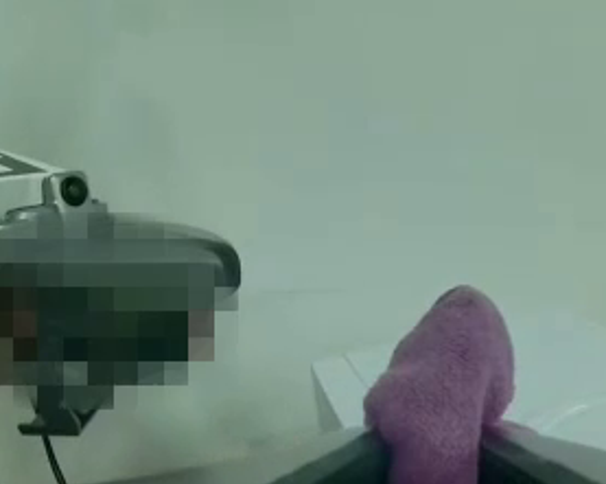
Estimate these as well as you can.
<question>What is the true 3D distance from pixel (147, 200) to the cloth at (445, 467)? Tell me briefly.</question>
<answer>I get 54.1 cm.</answer>
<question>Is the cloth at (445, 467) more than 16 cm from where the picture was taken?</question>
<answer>no</answer>
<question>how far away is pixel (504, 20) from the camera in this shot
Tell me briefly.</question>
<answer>About 51.8 cm from the camera.</answer>
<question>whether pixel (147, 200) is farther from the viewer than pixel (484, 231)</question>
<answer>no</answer>
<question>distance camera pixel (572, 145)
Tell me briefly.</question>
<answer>About 59.1 cm.</answer>
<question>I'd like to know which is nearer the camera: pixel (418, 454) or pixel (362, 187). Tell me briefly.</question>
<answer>Pixel (418, 454).</answer>
